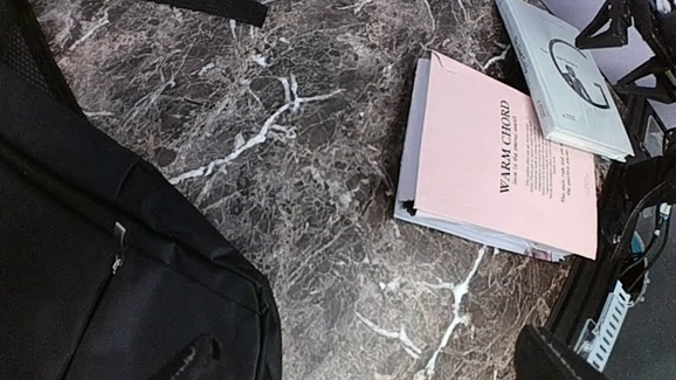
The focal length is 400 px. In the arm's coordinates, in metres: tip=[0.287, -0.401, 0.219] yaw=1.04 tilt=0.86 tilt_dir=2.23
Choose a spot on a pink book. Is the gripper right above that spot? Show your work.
Pink book: at (484, 181)
Where the gripper would land: (273, 316)
Gap right in the image: about 0.171 m
Gap up in the image: about 0.102 m
Image right, in the arm's axes = (cos(yaw), sin(yaw)) = (cos(1.04), sin(1.04)) = (0.506, 0.862)
Image up, in the arm's axes = (-sin(yaw), cos(yaw)) = (-0.862, 0.506)
Move = gap right * image right + gap up * image up = 0.171 * (0.506, 0.862) + 0.102 * (-0.862, 0.506) = (-0.001, 0.199) m
Goal = tip + move = (0.287, -0.401) + (-0.001, 0.199) = (0.286, -0.202) m
Length of the move = sqrt((-0.001)^2 + 0.199^2) = 0.199 m
Lined up (within 0.02 m)? 0.199 >= 0.02, so no
